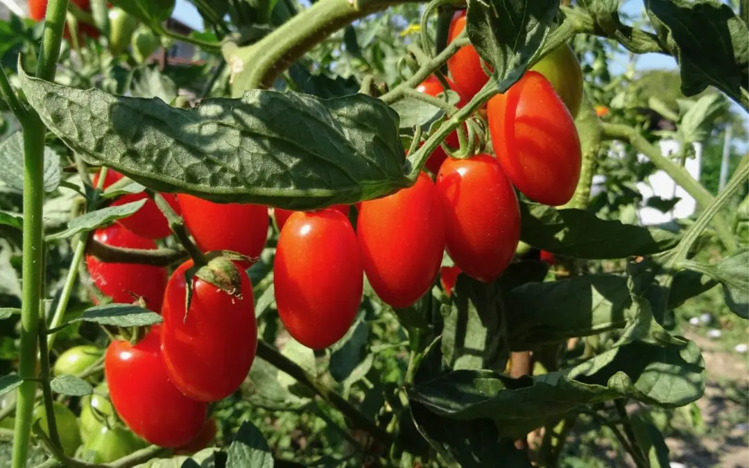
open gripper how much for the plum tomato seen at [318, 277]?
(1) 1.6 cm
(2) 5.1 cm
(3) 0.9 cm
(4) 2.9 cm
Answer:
4
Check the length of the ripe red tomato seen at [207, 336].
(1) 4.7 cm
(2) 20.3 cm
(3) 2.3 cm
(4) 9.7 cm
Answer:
1
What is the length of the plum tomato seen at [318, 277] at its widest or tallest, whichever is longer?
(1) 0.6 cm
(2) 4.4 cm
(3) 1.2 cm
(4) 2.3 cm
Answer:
2
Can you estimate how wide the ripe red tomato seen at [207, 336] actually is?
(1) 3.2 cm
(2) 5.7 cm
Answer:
1
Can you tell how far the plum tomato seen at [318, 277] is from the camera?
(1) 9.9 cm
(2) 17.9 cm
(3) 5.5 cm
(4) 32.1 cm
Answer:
4
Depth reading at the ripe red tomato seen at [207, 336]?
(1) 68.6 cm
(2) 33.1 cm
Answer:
2
